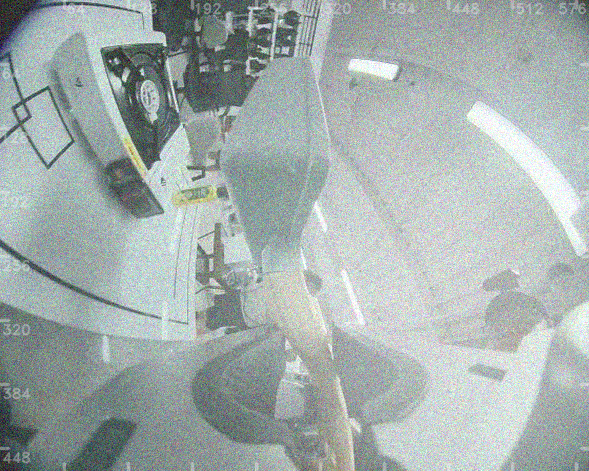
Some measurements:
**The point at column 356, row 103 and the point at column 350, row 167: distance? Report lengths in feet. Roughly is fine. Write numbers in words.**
four feet

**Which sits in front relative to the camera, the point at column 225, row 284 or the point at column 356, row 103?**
the point at column 225, row 284

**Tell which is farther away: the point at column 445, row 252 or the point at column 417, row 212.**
the point at column 417, row 212

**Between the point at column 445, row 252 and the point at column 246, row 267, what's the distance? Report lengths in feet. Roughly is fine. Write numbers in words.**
seven feet

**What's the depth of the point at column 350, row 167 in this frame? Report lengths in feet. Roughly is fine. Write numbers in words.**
nine feet

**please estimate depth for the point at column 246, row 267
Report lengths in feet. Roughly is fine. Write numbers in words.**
five feet

